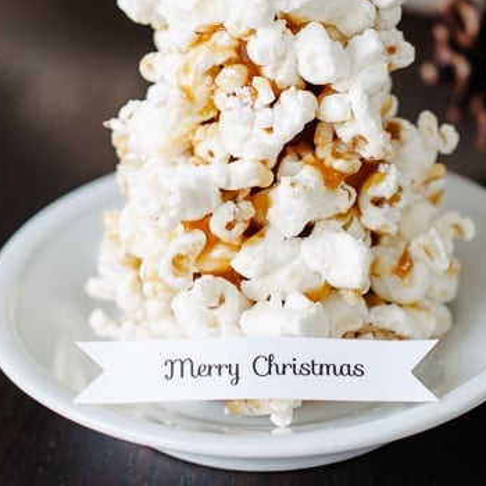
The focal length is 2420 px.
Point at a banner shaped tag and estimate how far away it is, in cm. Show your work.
Position in the image: (256, 370)
Endpoints: (75, 397), (417, 364)
Size in the image = √((417 − 75)² + (397 − 364)²) = 344 px
Physical size ≈ 7.1 cm
Distance = focal length × physical size / size in the image = 2420 × 7.1 / 344 = 49.9 cm
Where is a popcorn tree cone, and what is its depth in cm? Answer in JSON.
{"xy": [278, 93], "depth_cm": 50.3}
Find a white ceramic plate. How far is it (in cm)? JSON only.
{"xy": [318, 429], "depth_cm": 49.0}
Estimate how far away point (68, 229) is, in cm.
56.2
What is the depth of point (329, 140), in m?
0.506
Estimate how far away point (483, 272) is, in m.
0.544
